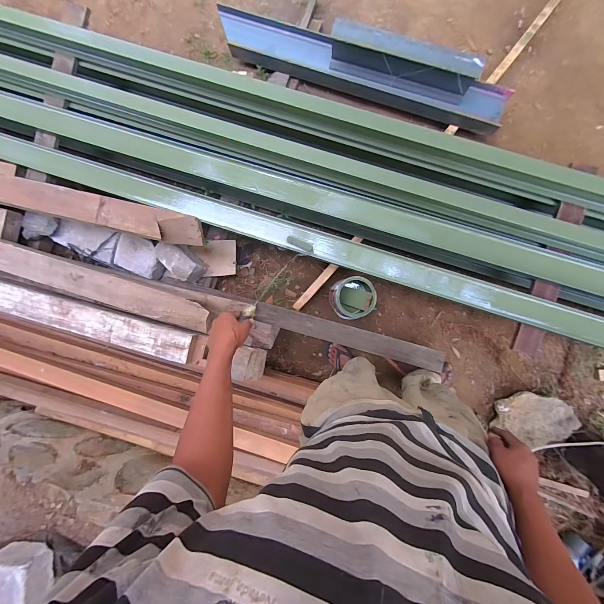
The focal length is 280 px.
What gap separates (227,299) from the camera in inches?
47.35

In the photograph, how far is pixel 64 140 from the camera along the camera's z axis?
48.72 inches

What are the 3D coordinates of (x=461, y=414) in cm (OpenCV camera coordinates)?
(36.8, 25.9, 64.7)

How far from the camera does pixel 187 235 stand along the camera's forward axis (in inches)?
38.13

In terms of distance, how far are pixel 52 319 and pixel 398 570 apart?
1270 mm

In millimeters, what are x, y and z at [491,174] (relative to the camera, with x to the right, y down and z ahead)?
(736, -496, 1087)

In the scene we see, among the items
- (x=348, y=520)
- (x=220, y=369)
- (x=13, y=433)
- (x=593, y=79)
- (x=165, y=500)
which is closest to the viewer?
(x=348, y=520)

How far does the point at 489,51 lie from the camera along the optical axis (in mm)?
1243

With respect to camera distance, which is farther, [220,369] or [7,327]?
[7,327]

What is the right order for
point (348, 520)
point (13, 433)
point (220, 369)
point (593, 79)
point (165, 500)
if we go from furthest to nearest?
1. point (593, 79)
2. point (13, 433)
3. point (220, 369)
4. point (165, 500)
5. point (348, 520)

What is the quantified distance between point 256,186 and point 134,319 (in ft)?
2.20

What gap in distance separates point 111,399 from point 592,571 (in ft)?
7.14

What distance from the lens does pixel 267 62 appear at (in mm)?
1293

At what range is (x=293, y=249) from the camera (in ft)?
3.46

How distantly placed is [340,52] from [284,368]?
1.41 metres

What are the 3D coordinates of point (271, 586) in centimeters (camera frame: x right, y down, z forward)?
(-1.9, 17.4, 17.1)

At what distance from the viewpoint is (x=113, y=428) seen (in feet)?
3.96

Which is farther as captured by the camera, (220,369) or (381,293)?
(381,293)

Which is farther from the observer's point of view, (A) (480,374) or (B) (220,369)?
(A) (480,374)

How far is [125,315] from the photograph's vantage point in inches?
40.26

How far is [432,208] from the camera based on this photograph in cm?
122.1

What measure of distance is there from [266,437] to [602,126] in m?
1.94

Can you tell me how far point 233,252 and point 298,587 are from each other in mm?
1185
